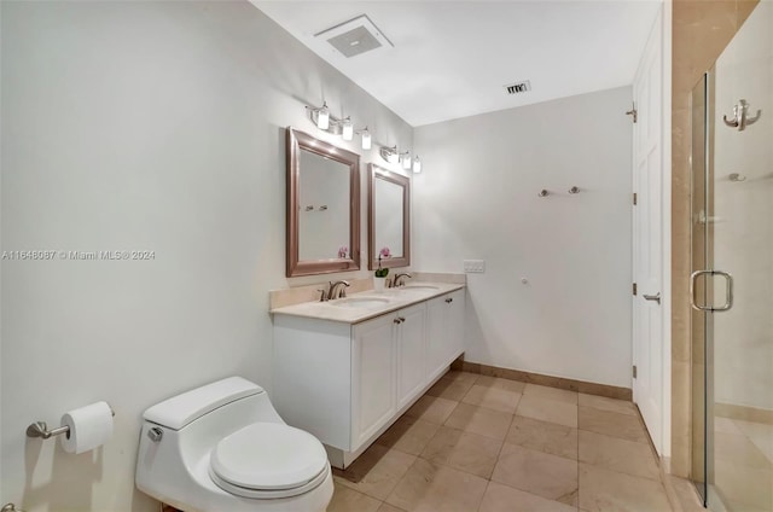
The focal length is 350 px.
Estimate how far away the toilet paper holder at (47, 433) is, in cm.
108.3
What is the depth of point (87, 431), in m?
1.135
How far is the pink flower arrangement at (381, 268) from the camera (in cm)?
291.4
